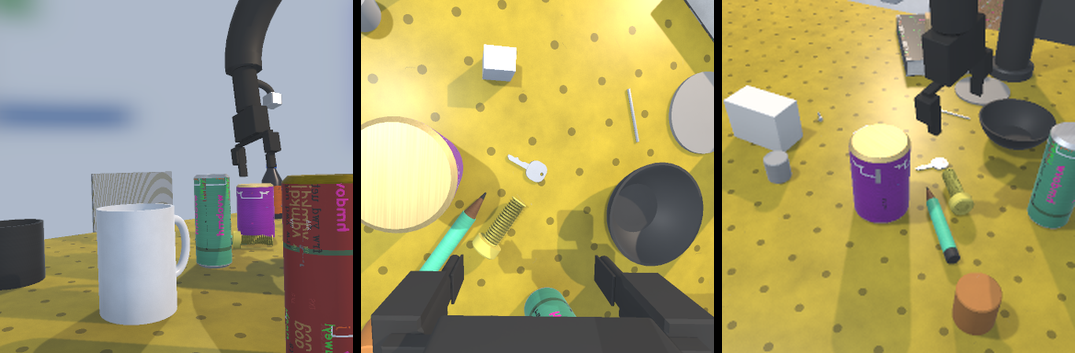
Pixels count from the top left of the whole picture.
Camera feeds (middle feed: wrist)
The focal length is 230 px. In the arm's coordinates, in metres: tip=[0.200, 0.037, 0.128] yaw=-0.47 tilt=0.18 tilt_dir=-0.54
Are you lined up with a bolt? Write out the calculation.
Bolt: at (497, 230)
Where the gripper would land: (499, 211)
Error right in the picture ≈ -0.004 m
Error up in the picture ≈ -0.016 m
Picture right, in the arm's axes = (cos(yaw), sin(yaw)) = (cos(-0.47), sin(-0.47)) = (0.892, -0.453)
Picture up, in the arm's axes = (-sin(yaw), cos(yaw)) = (0.453, 0.892)
Move = error right × picture right + error up × picture up = -0.004 × (0.892, -0.453) + (-0.016) × (0.453, 0.892) = (-0.011, -0.012) m
Target = tip + move = (0.200, 0.037) + (-0.011, -0.012) = (0.189, 0.025) m
Distance to move = √((-0.011)² + (-0.012)²) = 0.016 m
Lined up (within 0.02 m)? 0.016 < 0.02, so yes
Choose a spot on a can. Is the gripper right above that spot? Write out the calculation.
Can: at (396, 174)
Where the gripper would land: (499, 211)
Error right in the picture ≈ -0.077 m
Error up in the picture ≈ 0.054 m
Picture right, in the arm's axes = (cos(yaw), sin(yaw)) = (cos(-0.47), sin(-0.47)) = (0.892, -0.453)
Picture up, in the arm's axes = (-sin(yaw), cos(yaw)) = (0.453, 0.892)
Move = error right × picture right + error up × picture up = -0.077 × (0.892, -0.453) + 0.054 × (0.453, 0.892) = (-0.044, 0.083) m
Target = tip + move = (0.200, 0.037) + (-0.044, 0.083) = (0.156, 0.120) m
Distance to move = √((-0.044)² + 0.083²) = 0.094 m
Lined up (within 0.02 m)? 0.094 ≥ 0.02, so no
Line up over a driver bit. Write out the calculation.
Driver bit: at (633, 115)
Where the gripper would land: (499, 211)
Error right in the picture ≈ 0.165 m
Error up in the picture ≈ 0.113 m
Picture right, in the arm's axes = (cos(yaw), sin(yaw)) = (cos(-0.47), sin(-0.47)) = (0.892, -0.453)
Picture up, in the arm's axes = (-sin(yaw), cos(yaw)) = (0.453, 0.892)
Move = error right × picture right + error up × picture up = 0.165 × (0.892, -0.453) + 0.113 × (0.453, 0.892) = (0.198, 0.026) m
Target = tip + move = (0.200, 0.037) + (0.198, 0.026) = (0.398, 0.063) m
Distance to move = √(0.198² + 0.026²) = 0.200 m
Lined up before the move (within 0.02 m)? 0.200 ≥ 0.02, so no
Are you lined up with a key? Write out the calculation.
Key: at (532, 168)
Where the gripper would land: (499, 211)
Error right in the picture ≈ 0.038 m
Error up in the picture ≈ 0.049 m
Picture right, in the arm's axes = (cos(yaw), sin(yaw)) = (cos(-0.47), sin(-0.47)) = (0.892, -0.453)
Picture up, in the arm's axes = (-sin(yaw), cos(yaw)) = (0.453, 0.892)
Move = error right × picture right + error up × picture up = 0.038 × (0.892, -0.453) + 0.049 × (0.453, 0.892) = (0.056, 0.026) m
Target = tip + move = (0.200, 0.037) + (0.056, 0.026) = (0.256, 0.063) m
Distance to move = √(0.056² + 0.026²) = 0.062 m
Lined up (within 0.02 m)? 0.062 ≥ 0.02, so no
